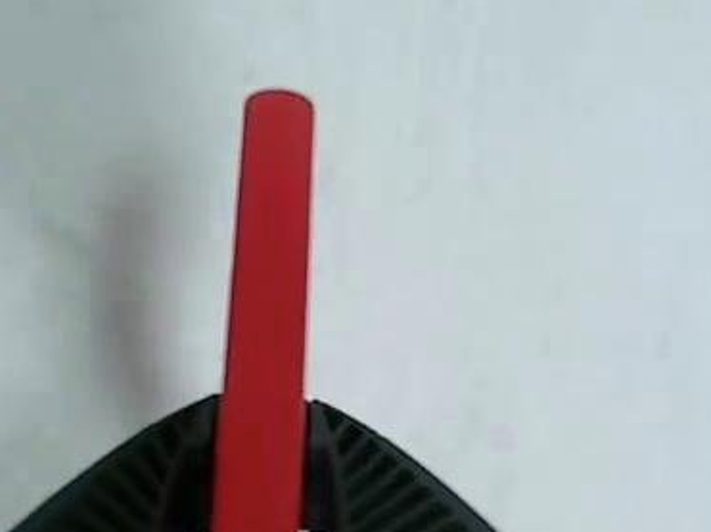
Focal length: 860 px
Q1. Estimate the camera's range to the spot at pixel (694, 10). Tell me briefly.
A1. Depth: 5.8 inches.

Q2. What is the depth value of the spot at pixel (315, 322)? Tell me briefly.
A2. 6.3 inches.

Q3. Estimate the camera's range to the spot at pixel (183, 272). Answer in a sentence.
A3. It's 6.1 inches away.

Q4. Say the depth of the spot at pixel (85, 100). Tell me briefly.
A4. 5.7 inches from the camera.

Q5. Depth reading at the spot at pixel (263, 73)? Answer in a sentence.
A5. The camera is 5.7 inches from the spot at pixel (263, 73).

